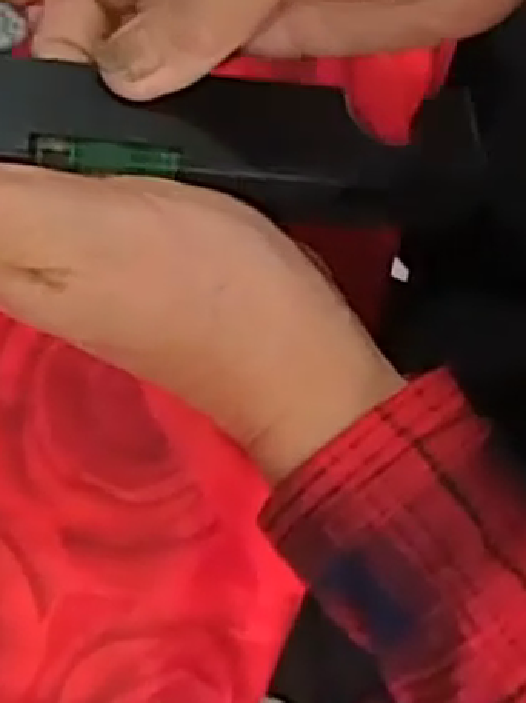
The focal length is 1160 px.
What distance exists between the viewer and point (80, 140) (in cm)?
27.8

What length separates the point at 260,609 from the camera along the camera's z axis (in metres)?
0.379

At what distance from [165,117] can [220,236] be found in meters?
0.034

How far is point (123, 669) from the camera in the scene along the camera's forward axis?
1.122ft

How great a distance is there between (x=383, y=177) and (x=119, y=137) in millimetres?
68

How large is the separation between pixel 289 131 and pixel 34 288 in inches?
3.00

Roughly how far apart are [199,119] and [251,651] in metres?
0.177

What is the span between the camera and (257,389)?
288 mm

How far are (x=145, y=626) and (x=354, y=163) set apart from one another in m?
0.146

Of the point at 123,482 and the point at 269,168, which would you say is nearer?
the point at 269,168

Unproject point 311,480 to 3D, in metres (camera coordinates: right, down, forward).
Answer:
(0.011, 0.030, 0.290)

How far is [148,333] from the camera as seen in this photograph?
276mm

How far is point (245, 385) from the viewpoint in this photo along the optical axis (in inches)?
11.29

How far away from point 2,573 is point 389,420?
0.126 metres

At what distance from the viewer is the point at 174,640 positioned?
353mm

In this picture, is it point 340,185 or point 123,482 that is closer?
point 340,185

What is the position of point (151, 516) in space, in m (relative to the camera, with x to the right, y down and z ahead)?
(-0.032, 0.047, 0.345)

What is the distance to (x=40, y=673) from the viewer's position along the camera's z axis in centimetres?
33.9

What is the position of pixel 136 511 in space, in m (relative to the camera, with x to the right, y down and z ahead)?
(-0.037, 0.046, 0.345)

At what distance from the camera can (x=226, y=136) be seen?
0.936 ft
